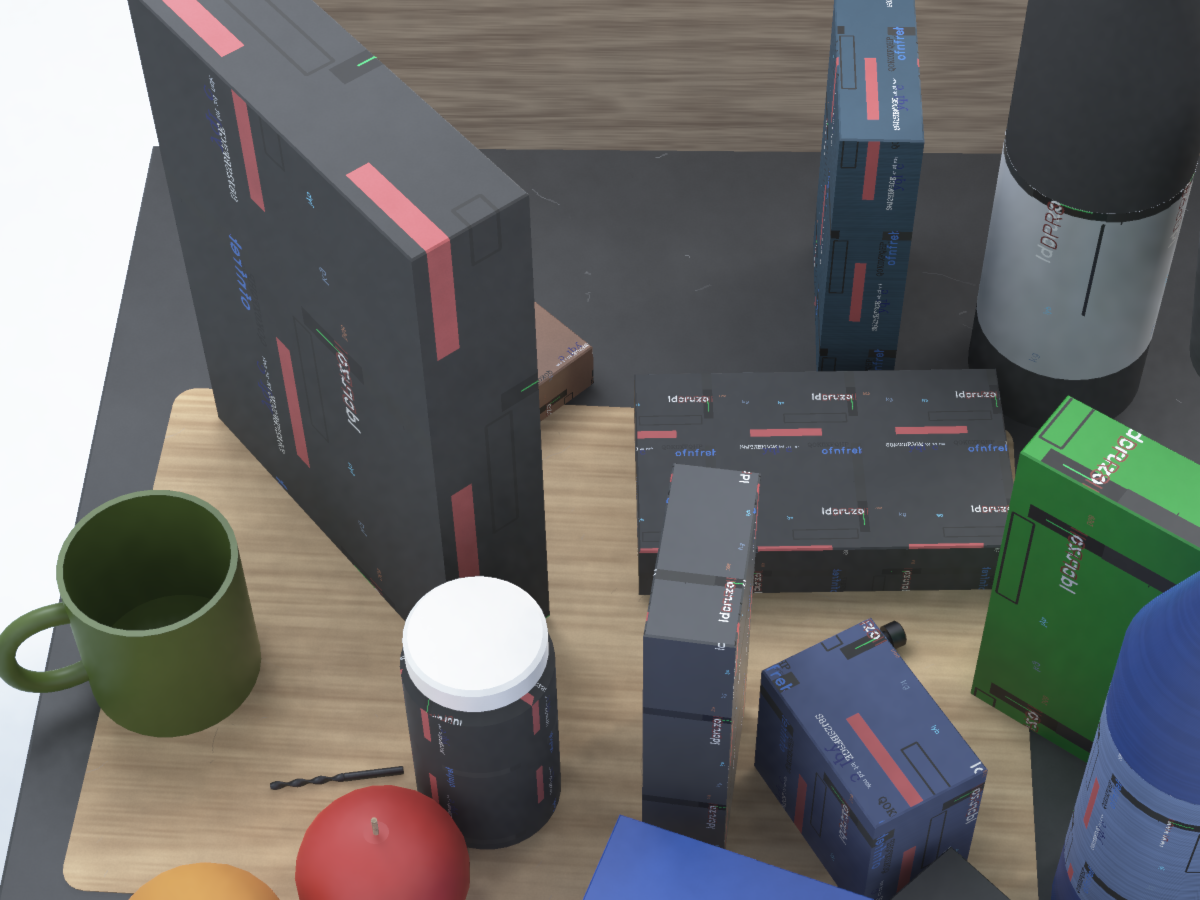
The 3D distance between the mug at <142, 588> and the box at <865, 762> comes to 14 inches.
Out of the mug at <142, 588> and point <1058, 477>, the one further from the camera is the mug at <142, 588>.
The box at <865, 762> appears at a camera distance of 38 inches.
